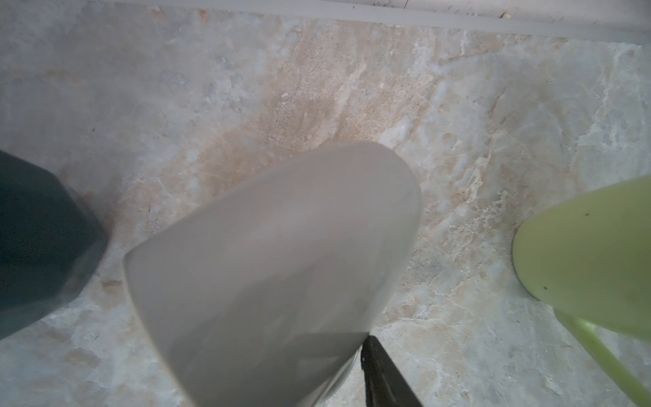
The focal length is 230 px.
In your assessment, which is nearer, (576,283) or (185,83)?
(576,283)

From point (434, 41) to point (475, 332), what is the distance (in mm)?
202

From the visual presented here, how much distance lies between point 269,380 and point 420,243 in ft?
0.39

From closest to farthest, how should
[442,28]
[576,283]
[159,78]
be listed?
[576,283] < [159,78] < [442,28]

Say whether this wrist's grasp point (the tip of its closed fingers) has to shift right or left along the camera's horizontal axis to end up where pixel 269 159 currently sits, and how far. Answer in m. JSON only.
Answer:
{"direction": "left", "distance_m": 0.028}

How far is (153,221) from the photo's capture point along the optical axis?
135 mm

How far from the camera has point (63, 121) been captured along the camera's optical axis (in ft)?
0.45

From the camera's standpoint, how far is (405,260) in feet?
0.49

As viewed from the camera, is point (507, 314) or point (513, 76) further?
point (513, 76)

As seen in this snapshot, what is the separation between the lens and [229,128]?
14.8 cm

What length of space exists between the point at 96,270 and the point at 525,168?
0.962 ft

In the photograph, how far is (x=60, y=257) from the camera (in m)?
0.09

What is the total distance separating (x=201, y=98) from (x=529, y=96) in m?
0.25

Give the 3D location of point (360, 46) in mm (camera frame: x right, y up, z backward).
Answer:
(35, 120, -169)

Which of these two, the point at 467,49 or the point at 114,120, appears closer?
the point at 114,120

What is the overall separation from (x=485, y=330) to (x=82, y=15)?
0.32 meters

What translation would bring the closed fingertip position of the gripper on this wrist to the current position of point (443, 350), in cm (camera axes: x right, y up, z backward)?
(8.5, -2.9, -5.3)

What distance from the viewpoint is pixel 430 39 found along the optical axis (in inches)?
6.99

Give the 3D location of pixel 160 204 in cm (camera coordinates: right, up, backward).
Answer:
(-9.2, 0.9, -13.7)

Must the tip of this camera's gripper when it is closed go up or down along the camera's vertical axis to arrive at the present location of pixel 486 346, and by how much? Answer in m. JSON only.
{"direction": "down", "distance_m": 0.029}

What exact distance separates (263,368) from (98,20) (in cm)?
21.7

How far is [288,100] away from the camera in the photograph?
0.511 ft

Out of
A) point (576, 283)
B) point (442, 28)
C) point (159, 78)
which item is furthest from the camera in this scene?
point (442, 28)

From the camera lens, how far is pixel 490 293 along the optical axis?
0.514 feet

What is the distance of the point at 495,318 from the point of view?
155 millimetres

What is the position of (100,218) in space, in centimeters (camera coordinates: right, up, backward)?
(-12.3, 0.1, -13.1)

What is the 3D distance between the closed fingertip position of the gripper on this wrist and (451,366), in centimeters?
11.1
